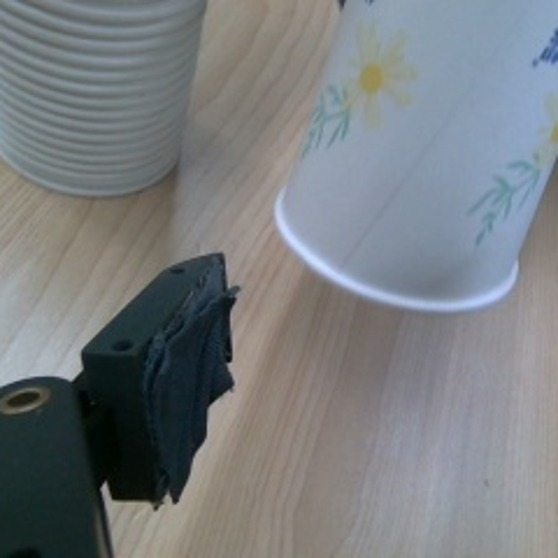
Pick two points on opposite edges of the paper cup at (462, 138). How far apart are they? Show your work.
Actual span ≈ 5.2 cm
Edges: (323, 88), (550, 171)
Apparent span = √((550 − 323)² + (171 − 88)²) = 242 px
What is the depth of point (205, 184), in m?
0.221
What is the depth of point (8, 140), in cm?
17.7
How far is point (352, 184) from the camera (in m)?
0.108
